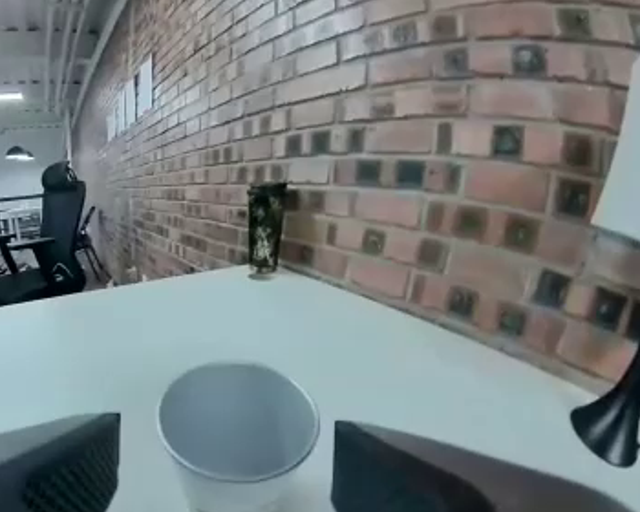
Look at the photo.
The surface at column 330, row 447 lies at roughly 8 inches from the camera.
The picture puts the surface at column 169, row 41 at a depth of 37 inches.
The actual distance between the surface at column 117, row 511 and the surface at column 342, row 79 is close to 27 inches.
The surface at column 423, row 421 and the surface at column 311, row 260 are 17 inches apart.
Measured from the camera, the surface at column 117, row 511 is 4 inches away.
The depth of the surface at column 342, row 79 is 20 inches.
The estimated depth of the surface at column 461, row 426 from the camera is 9 inches.
The camera's distance to the surface at column 311, row 260 comes out to 25 inches.
